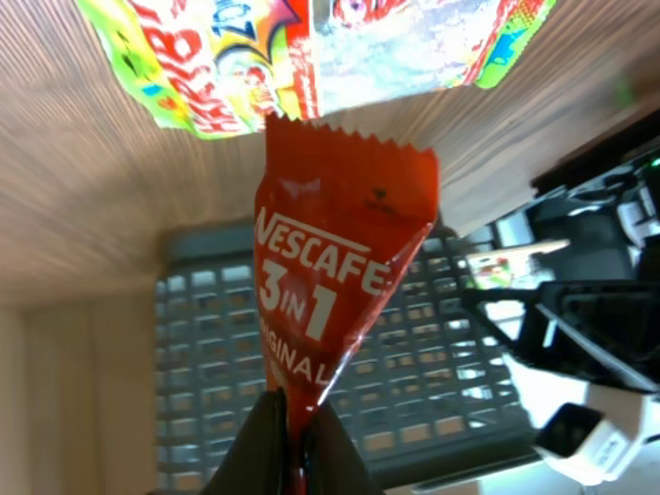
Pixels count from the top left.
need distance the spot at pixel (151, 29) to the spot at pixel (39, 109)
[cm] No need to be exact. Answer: 10 cm
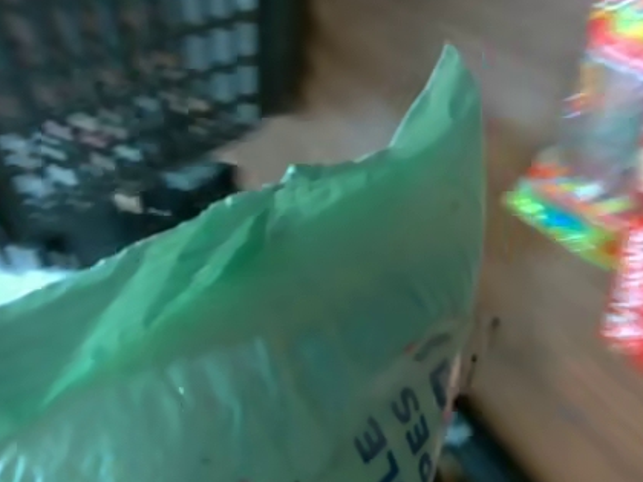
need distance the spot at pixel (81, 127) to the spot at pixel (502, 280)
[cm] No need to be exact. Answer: 31 cm
